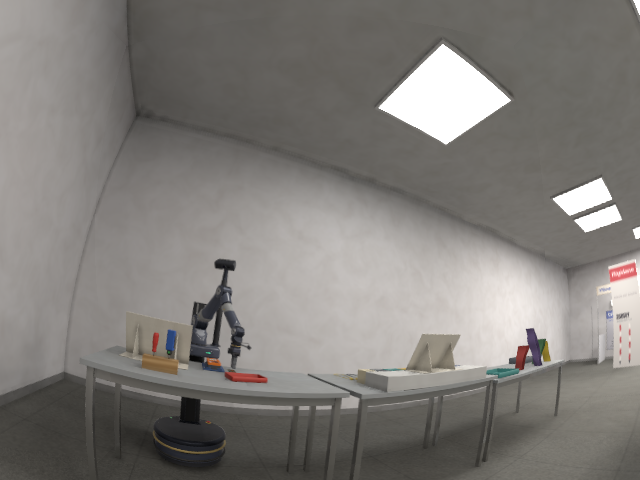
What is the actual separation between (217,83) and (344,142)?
193.8 cm

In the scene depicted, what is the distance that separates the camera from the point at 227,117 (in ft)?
11.718

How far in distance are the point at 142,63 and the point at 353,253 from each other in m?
3.998

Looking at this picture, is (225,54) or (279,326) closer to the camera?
(225,54)

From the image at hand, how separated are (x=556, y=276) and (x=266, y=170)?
1042.6 centimetres

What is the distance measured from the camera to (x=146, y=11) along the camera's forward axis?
1.872 meters

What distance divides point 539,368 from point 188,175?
498.9cm

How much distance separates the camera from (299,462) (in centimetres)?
190.9

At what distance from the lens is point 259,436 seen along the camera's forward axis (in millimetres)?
2408

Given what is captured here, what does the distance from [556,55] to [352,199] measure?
366.4cm

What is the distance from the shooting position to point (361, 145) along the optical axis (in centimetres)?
397.1

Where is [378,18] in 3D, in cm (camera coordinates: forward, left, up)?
(205.1, -53.9, 204.0)

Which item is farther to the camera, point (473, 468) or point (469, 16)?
point (469, 16)

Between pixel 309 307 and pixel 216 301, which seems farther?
pixel 309 307

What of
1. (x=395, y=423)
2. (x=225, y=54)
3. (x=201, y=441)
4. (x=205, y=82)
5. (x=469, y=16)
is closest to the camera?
(x=201, y=441)

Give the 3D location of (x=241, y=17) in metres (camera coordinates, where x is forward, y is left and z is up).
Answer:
(2.110, 0.757, 2.147)

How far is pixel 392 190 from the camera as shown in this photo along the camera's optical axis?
5.095 meters

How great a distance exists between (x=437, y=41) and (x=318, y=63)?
1.265 meters

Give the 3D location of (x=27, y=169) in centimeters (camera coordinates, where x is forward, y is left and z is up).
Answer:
(132.8, 225.1, 54.3)

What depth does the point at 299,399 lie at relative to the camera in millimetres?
1337

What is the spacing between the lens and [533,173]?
12.542 ft

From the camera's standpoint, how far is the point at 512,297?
610.6 centimetres

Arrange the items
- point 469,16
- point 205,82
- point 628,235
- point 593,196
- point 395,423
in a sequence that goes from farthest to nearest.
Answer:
point 628,235, point 593,196, point 395,423, point 205,82, point 469,16
